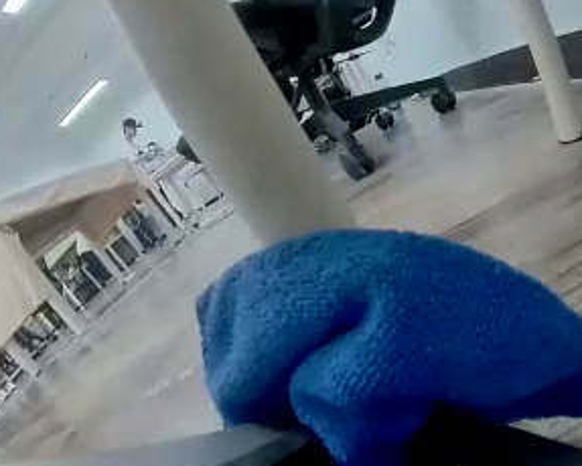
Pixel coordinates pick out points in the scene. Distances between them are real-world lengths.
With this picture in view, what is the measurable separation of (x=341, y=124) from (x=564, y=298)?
592mm

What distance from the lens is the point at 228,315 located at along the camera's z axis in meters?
0.101

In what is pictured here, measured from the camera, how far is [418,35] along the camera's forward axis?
1029 mm

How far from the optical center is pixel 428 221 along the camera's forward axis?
0.865 ft

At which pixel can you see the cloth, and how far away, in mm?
[400,337], 68 mm

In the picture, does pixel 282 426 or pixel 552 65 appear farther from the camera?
pixel 552 65

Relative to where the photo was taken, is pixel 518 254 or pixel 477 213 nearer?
pixel 518 254

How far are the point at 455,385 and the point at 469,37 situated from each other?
3.224 feet

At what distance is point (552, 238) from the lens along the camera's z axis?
141 millimetres

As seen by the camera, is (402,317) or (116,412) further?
(116,412)

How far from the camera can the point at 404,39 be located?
118.0cm

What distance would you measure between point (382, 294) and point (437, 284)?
14mm

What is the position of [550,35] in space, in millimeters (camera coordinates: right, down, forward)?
(215, -188, 186)

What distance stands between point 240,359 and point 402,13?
4.560 feet

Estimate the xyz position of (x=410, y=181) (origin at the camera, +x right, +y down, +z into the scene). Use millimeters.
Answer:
(160, -74, 396)

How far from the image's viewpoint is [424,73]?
118.2cm

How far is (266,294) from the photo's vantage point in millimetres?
91

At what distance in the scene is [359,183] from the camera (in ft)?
1.815
